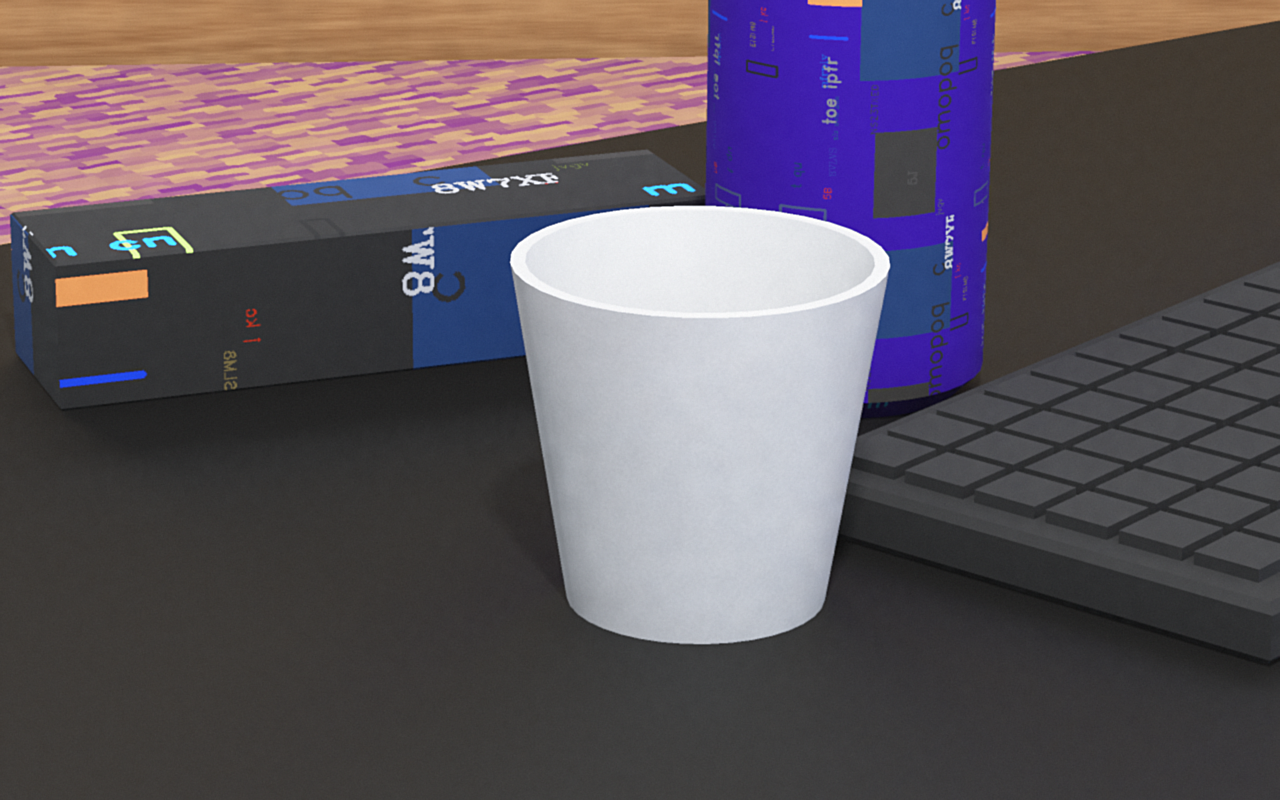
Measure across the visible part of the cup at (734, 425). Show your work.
Actual span ~ 6.7 cm
Edge pixels: (538, 425), (858, 425)
Span in the image = 858 - 538 = 320 px
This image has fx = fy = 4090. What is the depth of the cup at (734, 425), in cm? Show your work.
Depth = focal length * actual span / span in the image = 4090 * 6.7 / 320 = 85.6 cm
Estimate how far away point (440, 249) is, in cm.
102.0
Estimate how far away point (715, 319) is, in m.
0.823
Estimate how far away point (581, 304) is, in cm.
83.1
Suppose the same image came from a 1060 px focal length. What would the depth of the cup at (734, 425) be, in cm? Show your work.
Depth = focal length * actual span / span in the image = 1060 * 6.7 / 320 = 22.2 cm
